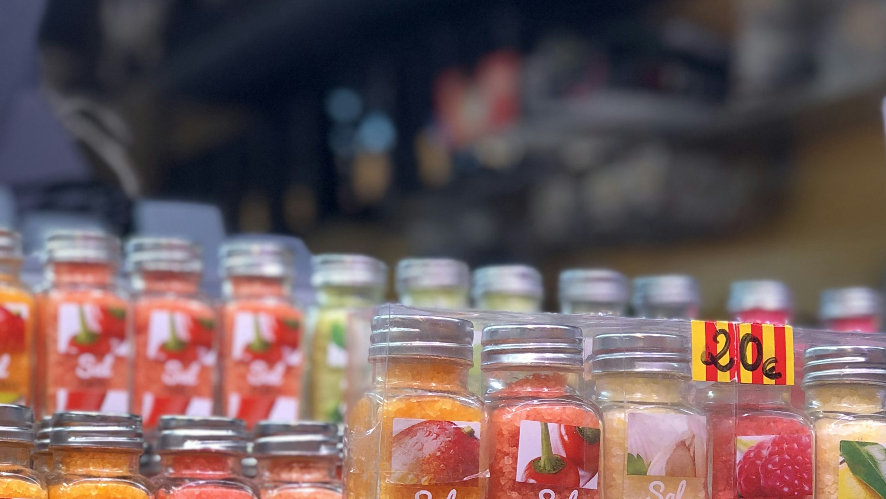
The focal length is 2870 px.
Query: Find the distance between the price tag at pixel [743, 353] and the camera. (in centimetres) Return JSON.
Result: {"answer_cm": 100.0}
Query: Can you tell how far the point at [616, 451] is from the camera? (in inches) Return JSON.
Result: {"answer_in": 38.1}
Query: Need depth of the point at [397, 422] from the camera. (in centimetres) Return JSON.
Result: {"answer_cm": 93.0}
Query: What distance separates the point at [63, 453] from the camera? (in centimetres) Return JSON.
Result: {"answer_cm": 98.0}
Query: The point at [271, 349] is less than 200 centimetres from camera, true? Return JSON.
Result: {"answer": true}
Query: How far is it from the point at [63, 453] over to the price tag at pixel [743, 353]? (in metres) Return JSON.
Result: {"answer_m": 0.236}
